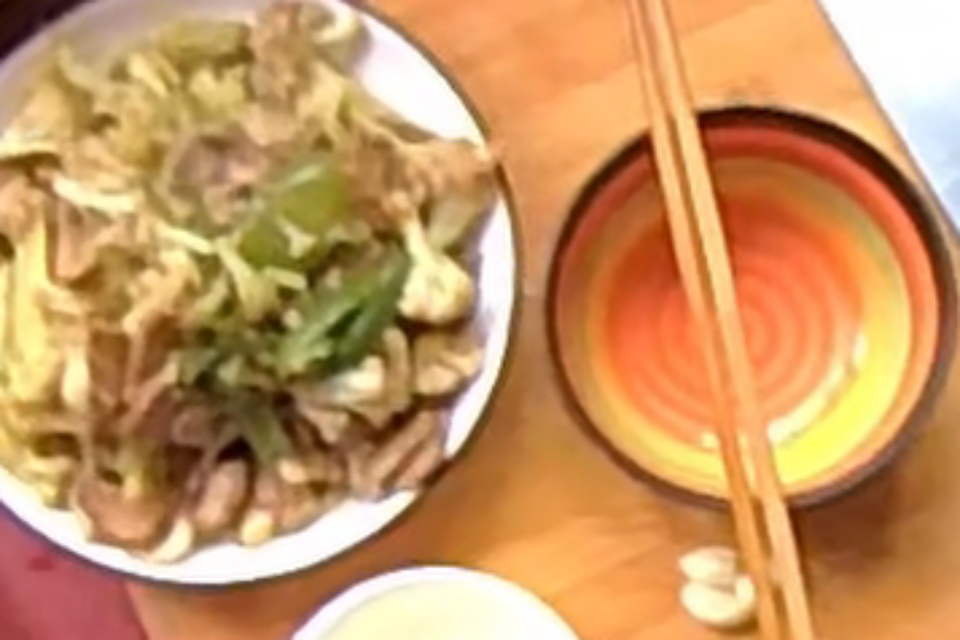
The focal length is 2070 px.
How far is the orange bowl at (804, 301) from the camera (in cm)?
65.2
